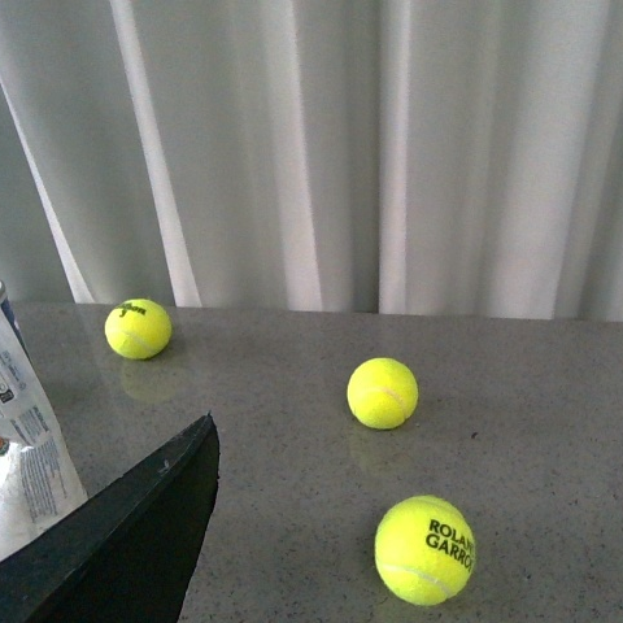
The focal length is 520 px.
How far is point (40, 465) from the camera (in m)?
0.305
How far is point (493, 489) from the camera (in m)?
0.441
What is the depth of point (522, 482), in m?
0.449
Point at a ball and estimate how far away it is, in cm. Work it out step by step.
Position in the image: (425, 541)
Opposite edges: (375, 550), (475, 550)
Size in pixels = 475 − 375 = 100 px
True size ≈ 6.7 cm
Depth = focal length × true size ÷ size in pixels = 520 × 6.7 ÷ 100 = 34.8 cm
